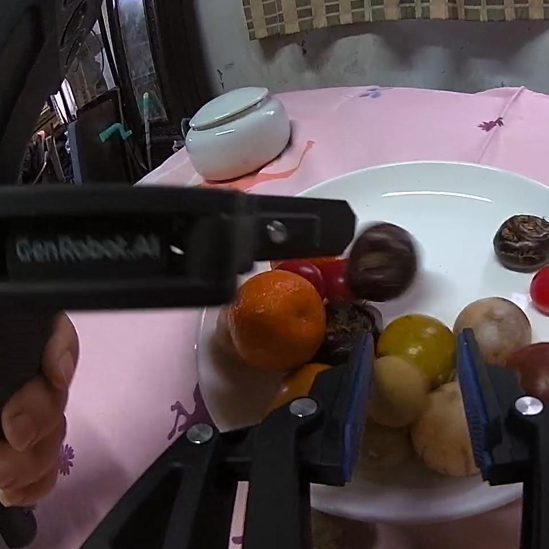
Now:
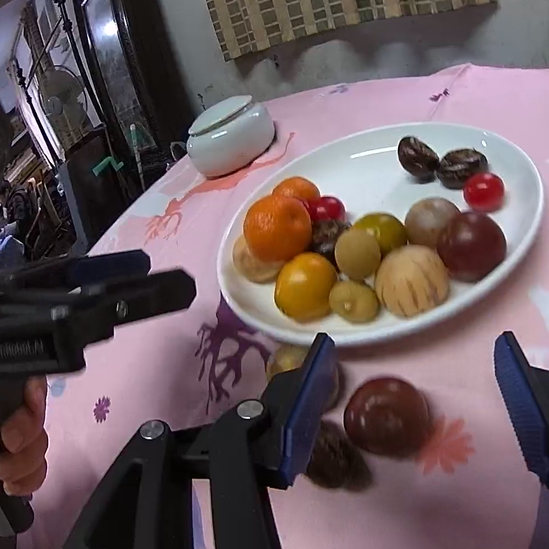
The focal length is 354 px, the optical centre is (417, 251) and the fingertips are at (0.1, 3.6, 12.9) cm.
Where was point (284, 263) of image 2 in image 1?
[286, 375]
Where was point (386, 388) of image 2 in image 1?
out of view
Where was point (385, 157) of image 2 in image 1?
[422, 201]
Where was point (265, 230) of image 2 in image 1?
[263, 326]
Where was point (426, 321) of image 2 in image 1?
[479, 507]
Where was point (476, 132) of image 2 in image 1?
[541, 191]
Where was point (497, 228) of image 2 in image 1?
out of view
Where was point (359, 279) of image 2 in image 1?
[394, 427]
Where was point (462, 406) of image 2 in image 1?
out of view
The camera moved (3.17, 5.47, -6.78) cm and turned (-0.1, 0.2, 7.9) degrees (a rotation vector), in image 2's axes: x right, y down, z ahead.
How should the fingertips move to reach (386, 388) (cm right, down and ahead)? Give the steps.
Match in image 1: out of view, so can't triangulate
Depth by eye ≈ 15.1 cm
Right of the camera ≈ -1.4 cm
Down from the camera ≈ 6.2 cm
Offset = (right, down, depth) − fingertips = (-1.4, 6.2, 15.1) − (0.1, 3.6, 12.9) = (-1.5, 2.6, 2.2) cm
Would the fingertips close on that exact spot? no
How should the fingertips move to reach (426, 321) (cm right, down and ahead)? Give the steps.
Match in image 1: (479, 507)
Lens distortion: too large to triangulate
Depth by eye ≈ 16.9 cm
Right of the camera = (x − centre x) × depth ÷ focal length = (426 − 417) × 16.9 ÷ 354 = 0.4 cm
Down from the camera = (y − centre y) × depth ÷ focal length = (321 − 251) × 16.9 ÷ 354 = 3.3 cm
Offset = (right, down, depth) − fingertips = (0.4, 3.3, 16.9) − (0.1, 3.6, 12.9) = (0.3, -0.3, 4.0) cm
Would the fingertips close on that exact spot? no
